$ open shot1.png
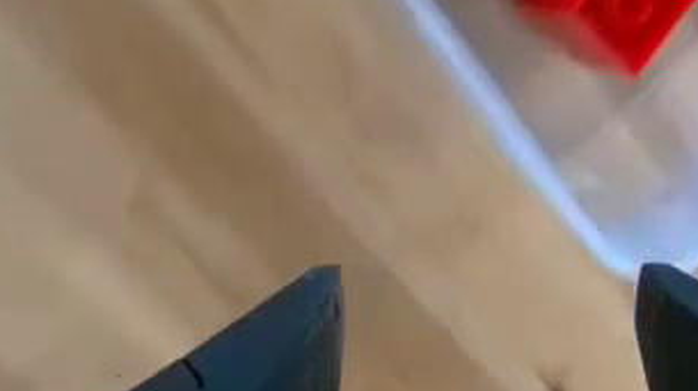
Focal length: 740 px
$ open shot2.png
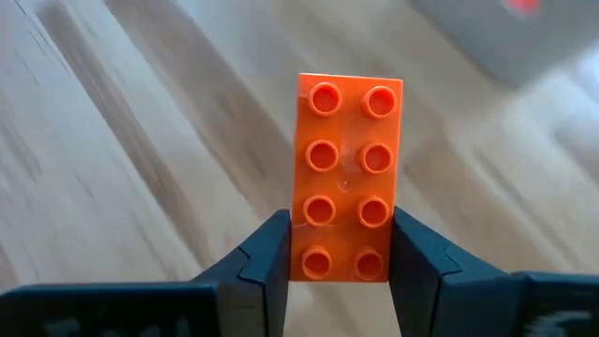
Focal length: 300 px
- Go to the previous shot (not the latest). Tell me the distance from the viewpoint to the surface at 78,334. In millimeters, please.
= 251
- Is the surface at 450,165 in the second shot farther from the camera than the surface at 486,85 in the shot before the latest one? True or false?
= false
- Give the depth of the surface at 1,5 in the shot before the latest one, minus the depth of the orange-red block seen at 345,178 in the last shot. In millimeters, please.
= 134
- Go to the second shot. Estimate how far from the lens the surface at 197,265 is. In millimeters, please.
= 175
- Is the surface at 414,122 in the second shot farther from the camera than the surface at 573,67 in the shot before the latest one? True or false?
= false
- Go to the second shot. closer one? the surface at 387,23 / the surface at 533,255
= surface at 533,255
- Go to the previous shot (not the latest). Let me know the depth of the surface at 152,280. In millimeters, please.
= 252
